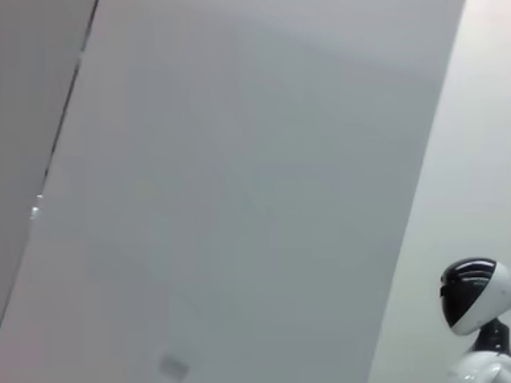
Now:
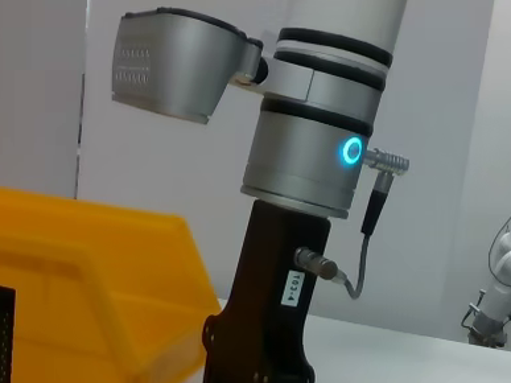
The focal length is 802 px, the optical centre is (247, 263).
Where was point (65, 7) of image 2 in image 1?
out of view
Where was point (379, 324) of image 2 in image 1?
out of view
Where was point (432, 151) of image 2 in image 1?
out of view
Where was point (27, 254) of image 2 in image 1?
out of view
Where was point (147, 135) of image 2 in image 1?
out of view
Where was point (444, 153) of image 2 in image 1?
out of view
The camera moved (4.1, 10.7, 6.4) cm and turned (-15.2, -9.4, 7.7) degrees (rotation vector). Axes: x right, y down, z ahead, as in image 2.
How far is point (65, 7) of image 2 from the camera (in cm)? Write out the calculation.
In image 1: out of view, so can't triangulate
Depth ~ 80.4 cm
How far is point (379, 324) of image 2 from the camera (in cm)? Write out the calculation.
In image 1: out of view, so can't triangulate
Depth ~ 83.1 cm
